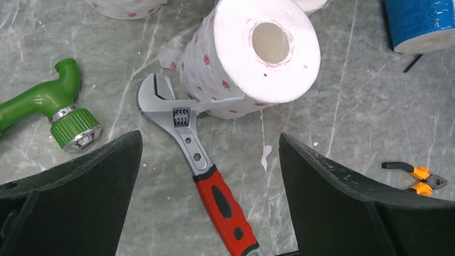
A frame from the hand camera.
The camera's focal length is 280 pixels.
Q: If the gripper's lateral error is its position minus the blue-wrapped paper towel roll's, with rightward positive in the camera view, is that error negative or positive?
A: negative
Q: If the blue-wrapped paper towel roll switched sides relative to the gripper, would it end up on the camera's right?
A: no
